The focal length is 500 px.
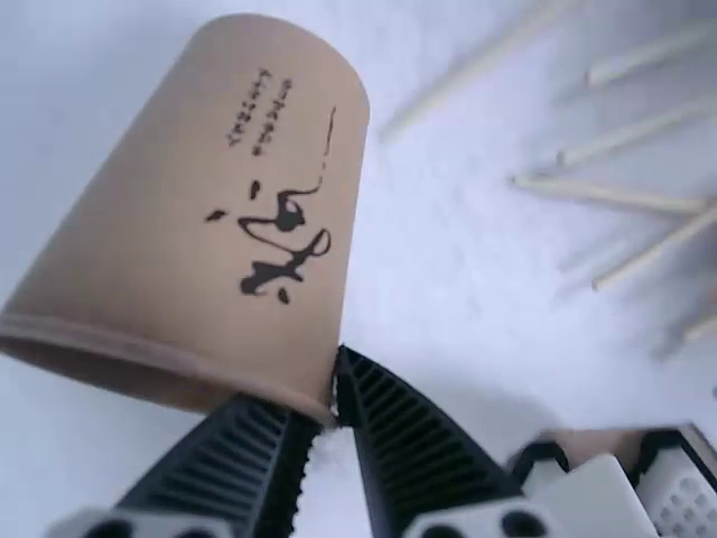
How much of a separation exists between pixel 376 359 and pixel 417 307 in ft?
0.103

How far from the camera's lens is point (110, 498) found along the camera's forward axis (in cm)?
27.1

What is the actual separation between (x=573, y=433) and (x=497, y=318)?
0.067 m

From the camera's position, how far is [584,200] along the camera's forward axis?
0.654 ft

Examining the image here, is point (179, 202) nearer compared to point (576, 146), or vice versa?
point (179, 202)

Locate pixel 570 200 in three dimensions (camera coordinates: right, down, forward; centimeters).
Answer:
(8.3, -2.7, 20.0)

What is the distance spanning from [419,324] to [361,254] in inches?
1.60

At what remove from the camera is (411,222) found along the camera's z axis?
0.682 feet

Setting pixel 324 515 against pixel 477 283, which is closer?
pixel 477 283

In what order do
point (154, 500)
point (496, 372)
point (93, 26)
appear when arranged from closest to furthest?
point (154, 500)
point (93, 26)
point (496, 372)

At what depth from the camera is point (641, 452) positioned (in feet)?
0.767

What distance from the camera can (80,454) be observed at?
0.264 metres

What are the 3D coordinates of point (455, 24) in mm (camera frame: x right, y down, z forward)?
(34, -88, 182)

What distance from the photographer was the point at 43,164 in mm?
213

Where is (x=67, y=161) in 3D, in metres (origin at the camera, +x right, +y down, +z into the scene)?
(-0.122, -0.044, 0.212)

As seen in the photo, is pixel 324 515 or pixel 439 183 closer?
pixel 439 183

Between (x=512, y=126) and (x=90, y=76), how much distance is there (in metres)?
0.165

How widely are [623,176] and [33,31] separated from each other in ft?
0.769

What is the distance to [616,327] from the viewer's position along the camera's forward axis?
215 millimetres

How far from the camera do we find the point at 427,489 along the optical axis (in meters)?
0.088

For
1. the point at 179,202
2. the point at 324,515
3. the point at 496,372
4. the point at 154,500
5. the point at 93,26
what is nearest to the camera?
the point at 154,500

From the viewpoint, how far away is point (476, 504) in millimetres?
83

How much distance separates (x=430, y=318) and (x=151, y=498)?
0.508 ft
